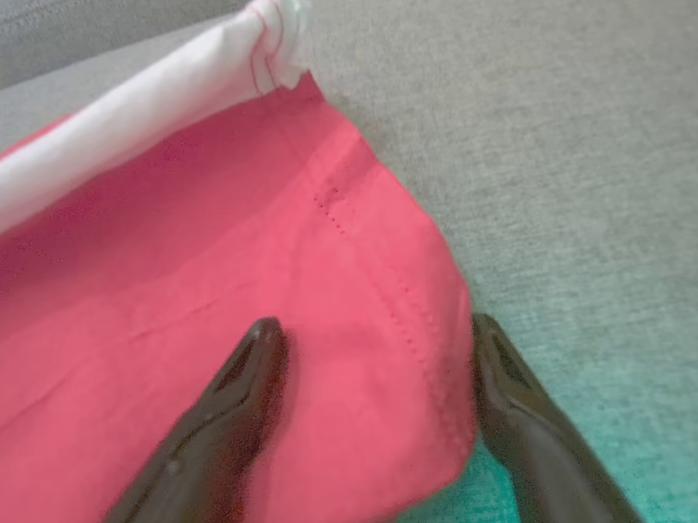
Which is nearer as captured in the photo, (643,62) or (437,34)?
(643,62)

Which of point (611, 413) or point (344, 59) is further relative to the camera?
point (344, 59)

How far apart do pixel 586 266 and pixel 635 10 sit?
0.097 meters

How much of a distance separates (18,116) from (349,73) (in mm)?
149

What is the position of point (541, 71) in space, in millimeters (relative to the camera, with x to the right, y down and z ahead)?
(57, -56, 136)

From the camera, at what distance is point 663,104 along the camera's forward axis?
120 millimetres

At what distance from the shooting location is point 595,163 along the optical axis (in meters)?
0.115

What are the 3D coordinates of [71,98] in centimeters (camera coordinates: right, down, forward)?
(-11.8, -6.9, 20.0)

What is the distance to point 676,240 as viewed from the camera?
3.93 inches

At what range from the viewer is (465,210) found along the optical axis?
11.5 cm

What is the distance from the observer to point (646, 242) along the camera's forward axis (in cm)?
10.1

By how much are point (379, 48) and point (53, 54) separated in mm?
292

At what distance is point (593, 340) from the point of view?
0.305ft

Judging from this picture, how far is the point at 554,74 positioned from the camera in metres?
0.134

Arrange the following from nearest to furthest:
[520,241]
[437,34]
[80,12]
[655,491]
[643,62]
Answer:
[655,491], [520,241], [643,62], [437,34], [80,12]

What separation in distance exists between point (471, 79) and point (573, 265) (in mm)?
69

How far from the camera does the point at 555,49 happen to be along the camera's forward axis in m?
0.140

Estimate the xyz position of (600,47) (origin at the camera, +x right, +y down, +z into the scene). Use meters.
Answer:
(0.075, -0.064, 0.136)

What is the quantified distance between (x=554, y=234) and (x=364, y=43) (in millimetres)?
98

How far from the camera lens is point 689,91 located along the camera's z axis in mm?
120

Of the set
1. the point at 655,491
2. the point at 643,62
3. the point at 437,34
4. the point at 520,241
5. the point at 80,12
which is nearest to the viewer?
the point at 655,491

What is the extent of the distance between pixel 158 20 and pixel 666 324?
13.78 inches

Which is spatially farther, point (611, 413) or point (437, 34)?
point (437, 34)
